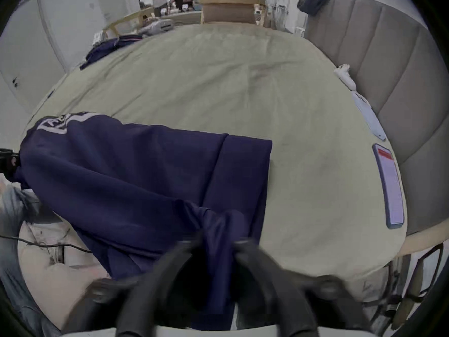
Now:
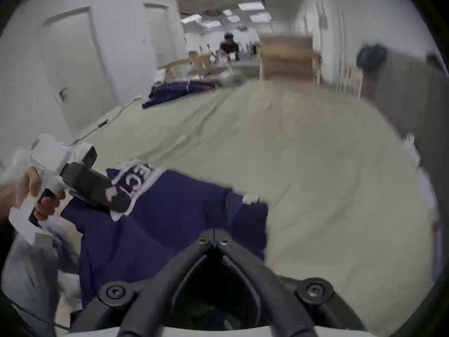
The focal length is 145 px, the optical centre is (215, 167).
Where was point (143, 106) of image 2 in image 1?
[81, 68]
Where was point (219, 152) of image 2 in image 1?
[109, 86]
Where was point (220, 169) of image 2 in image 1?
[104, 96]
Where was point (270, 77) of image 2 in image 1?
[209, 22]
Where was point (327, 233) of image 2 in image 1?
[154, 122]
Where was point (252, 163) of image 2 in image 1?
[126, 86]
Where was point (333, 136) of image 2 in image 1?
[219, 55]
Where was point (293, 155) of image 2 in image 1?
[161, 73]
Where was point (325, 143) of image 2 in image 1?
[203, 60]
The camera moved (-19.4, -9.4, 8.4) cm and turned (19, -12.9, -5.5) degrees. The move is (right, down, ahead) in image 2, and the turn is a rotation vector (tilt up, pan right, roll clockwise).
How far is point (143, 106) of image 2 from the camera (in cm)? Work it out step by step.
In image 1: (81, 68)
Lens distortion: too large to triangulate
Estimated depth: about 67.9 cm
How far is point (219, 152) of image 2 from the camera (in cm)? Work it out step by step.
In image 1: (109, 86)
Lens distortion: too large to triangulate
Estimated depth: about 30.0 cm
